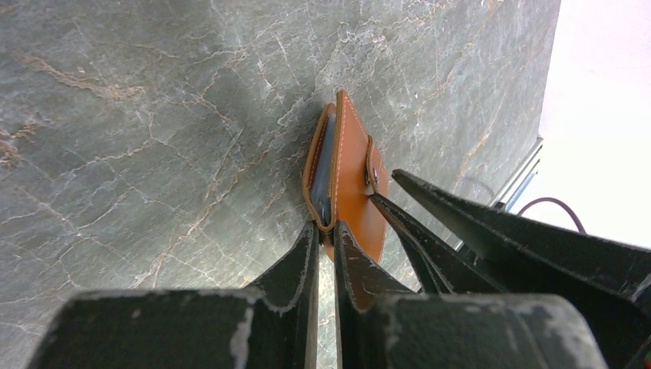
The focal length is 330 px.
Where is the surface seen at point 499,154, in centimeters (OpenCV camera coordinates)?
(22.8, -4.1, 44.8)

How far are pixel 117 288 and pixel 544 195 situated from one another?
75.4 centimetres

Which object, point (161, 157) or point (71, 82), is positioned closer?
point (71, 82)

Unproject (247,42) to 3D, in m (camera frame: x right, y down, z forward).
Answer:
(-0.036, -0.062, 0.144)

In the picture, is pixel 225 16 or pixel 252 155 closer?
pixel 225 16

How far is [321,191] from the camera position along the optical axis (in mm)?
148

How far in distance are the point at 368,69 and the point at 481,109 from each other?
0.208 meters

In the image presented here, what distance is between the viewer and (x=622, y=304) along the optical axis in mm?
112

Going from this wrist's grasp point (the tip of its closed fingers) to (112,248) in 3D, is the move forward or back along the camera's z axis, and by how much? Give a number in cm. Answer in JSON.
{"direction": "back", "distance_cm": 2.3}

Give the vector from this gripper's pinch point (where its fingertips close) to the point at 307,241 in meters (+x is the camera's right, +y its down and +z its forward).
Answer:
(-0.006, 0.000, -0.037)

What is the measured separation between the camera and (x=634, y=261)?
116 millimetres

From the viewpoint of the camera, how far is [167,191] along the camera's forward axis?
0.136 meters

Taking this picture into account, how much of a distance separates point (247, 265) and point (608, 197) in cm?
68.9

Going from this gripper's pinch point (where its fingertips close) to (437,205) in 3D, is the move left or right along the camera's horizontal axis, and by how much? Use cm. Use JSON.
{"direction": "right", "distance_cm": 5.7}

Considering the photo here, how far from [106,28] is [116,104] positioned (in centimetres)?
2.4

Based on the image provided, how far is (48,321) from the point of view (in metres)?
0.117

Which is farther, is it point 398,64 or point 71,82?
point 398,64

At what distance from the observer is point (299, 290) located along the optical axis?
7.3 centimetres

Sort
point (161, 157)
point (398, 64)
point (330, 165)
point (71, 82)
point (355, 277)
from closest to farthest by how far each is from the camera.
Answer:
point (355, 277) → point (71, 82) → point (161, 157) → point (330, 165) → point (398, 64)

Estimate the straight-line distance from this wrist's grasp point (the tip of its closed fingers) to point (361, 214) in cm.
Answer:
3.2

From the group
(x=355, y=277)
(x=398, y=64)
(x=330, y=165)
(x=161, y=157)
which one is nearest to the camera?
(x=355, y=277)

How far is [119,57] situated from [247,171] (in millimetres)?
70

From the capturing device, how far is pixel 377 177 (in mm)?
197

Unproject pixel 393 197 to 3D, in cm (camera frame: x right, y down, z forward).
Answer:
(5.1, 1.0, 27.1)

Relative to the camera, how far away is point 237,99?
0.484 ft

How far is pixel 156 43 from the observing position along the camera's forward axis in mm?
119

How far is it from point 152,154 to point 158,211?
24mm
